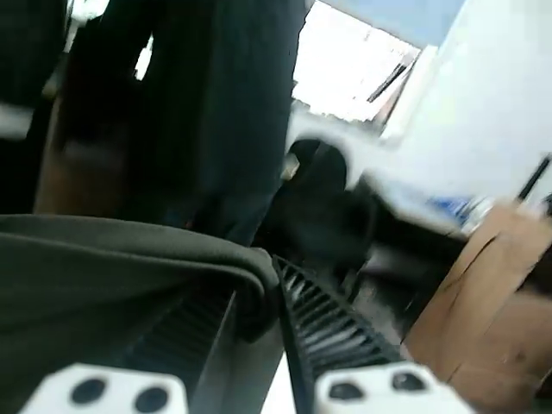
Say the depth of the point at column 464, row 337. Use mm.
1605 mm
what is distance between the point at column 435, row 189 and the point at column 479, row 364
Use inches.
42.6 in
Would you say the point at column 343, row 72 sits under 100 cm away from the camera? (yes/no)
No
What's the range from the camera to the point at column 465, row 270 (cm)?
170.6 cm
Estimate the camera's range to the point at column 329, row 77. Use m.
2.145 m
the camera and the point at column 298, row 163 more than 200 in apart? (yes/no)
No
